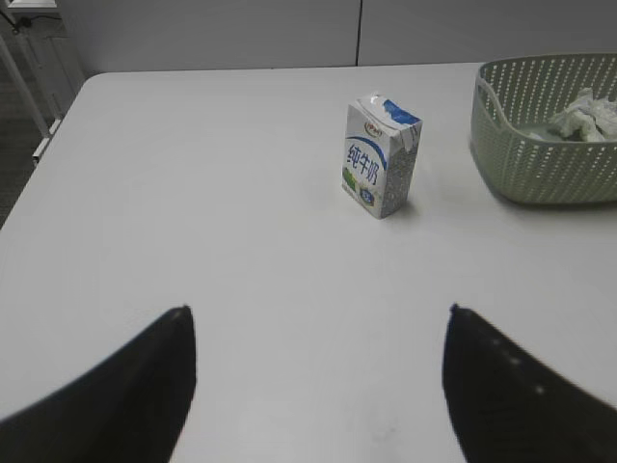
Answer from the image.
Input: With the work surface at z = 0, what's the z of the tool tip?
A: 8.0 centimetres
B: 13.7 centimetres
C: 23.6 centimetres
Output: C
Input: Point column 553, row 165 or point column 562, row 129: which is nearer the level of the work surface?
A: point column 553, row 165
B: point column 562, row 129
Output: B
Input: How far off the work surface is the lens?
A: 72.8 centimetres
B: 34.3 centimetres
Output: B
